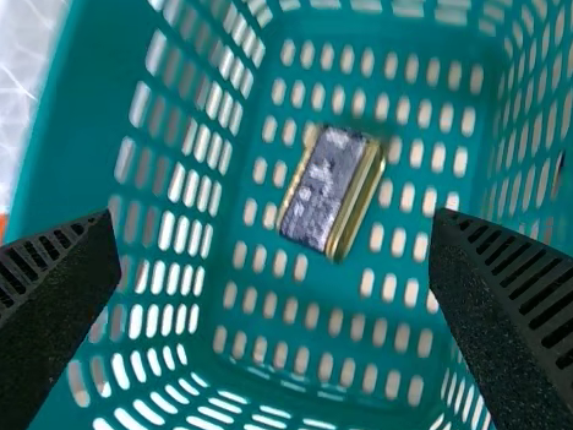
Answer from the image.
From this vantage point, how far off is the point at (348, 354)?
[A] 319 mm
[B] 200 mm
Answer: A
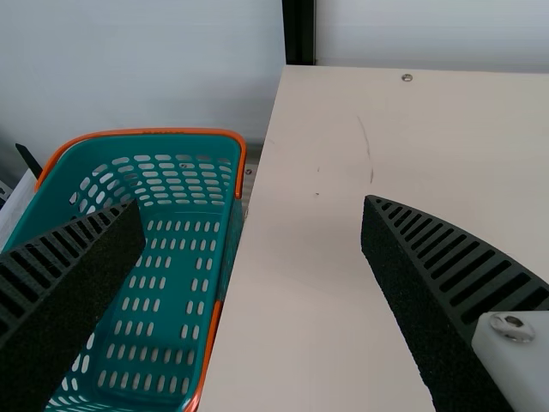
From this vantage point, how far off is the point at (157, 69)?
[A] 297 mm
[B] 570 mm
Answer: B
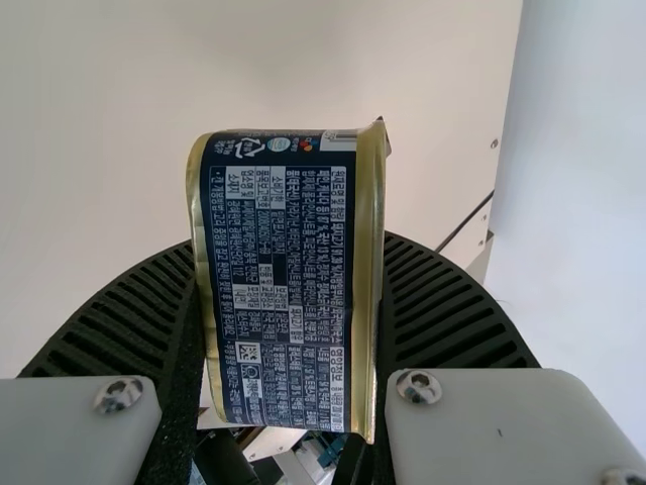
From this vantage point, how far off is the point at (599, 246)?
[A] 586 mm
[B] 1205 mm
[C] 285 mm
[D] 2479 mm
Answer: A
